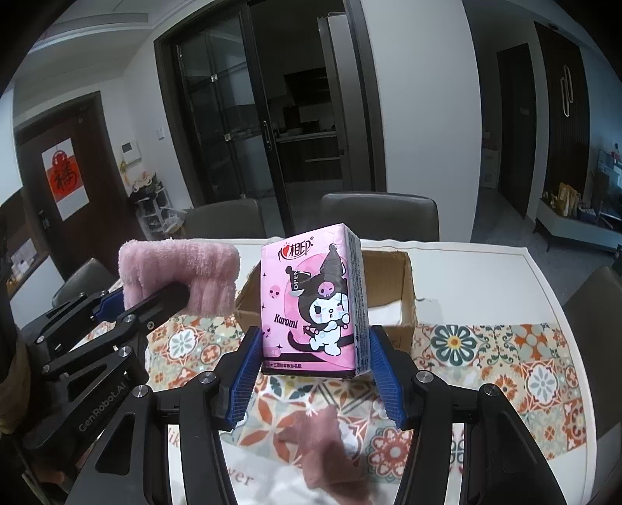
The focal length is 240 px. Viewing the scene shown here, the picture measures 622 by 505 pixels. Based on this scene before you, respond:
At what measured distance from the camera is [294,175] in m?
3.420

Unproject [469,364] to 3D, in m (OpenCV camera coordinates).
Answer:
(0.258, 0.162, 0.316)

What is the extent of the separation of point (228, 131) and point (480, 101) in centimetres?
165.8

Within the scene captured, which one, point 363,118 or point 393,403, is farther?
point 363,118

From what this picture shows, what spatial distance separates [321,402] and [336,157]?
10.771 ft

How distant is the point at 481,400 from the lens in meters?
0.059

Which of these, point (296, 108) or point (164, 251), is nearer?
point (164, 251)

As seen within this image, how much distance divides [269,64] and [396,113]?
2.819 meters

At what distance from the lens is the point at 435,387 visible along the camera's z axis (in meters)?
0.068

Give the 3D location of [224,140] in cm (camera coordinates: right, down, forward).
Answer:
(-67.3, -95.8, 152.4)

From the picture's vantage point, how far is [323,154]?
3.119 metres

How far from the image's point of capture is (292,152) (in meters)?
3.219

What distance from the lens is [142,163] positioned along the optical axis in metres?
1.685

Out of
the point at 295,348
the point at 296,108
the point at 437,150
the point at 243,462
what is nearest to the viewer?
the point at 295,348

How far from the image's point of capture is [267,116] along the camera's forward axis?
1.322m

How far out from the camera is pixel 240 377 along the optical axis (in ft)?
0.262

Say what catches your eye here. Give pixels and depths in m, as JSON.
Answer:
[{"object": "box", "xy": [389, 280], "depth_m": 0.378}, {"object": "dusky pink cloth", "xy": [331, 451], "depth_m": 0.246}, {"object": "pink Kuromi tissue pack", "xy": [315, 303], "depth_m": 0.108}, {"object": "patterned table runner", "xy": [505, 369], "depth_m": 0.283}]

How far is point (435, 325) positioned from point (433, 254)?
9.26 inches
